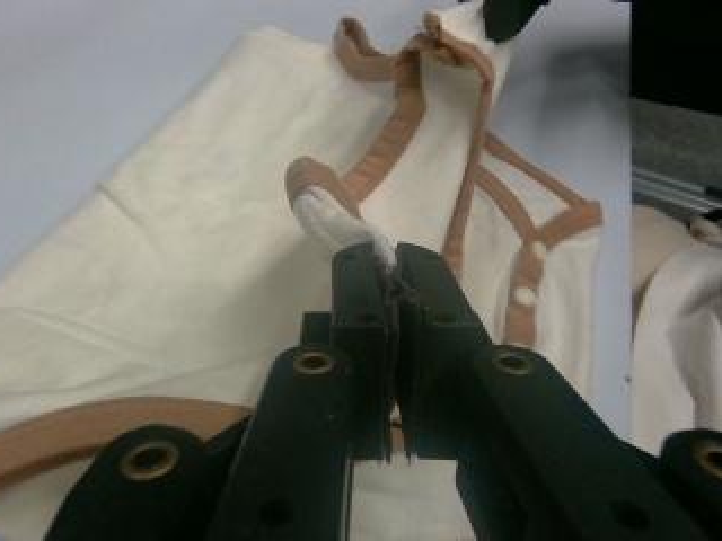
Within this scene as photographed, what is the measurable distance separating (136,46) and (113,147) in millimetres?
100

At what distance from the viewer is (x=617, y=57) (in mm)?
346

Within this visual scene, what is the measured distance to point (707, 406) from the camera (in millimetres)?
220

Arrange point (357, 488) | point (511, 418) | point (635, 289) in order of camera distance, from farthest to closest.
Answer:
1. point (635, 289)
2. point (357, 488)
3. point (511, 418)

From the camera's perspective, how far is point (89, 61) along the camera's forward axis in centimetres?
28.2

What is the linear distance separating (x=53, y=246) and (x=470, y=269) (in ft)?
0.578

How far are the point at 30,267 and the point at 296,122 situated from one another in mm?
144

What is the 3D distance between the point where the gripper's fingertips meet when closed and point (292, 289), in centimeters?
8.8

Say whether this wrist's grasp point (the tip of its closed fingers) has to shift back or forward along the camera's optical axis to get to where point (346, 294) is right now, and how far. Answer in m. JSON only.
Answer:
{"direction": "back", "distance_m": 0.023}

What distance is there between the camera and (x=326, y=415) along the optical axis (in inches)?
2.46

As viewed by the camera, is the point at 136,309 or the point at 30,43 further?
the point at 30,43

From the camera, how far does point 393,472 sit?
15.7 centimetres

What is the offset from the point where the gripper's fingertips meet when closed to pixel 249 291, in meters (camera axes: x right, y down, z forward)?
(-0.049, 0.001, 0.079)

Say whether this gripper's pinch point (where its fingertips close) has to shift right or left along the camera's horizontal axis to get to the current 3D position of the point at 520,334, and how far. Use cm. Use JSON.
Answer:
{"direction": "right", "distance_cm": 5.7}

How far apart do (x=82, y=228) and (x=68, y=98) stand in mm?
102

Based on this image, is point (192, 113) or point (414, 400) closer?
point (414, 400)

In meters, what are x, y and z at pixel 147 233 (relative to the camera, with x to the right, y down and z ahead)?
(-0.092, -0.016, 0.207)

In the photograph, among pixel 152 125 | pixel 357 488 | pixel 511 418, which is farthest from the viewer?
pixel 152 125

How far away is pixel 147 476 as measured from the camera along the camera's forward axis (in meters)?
0.055

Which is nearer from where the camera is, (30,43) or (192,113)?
(192,113)

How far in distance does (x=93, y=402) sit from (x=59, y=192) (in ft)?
0.369

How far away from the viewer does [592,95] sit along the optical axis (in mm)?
311

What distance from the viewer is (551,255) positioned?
0.220 meters

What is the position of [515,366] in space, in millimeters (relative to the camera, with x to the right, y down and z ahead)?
(23, 14, 75)

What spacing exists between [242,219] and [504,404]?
0.172 metres

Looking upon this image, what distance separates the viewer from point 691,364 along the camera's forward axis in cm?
24.1

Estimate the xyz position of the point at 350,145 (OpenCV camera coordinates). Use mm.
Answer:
(-5, -64, 251)
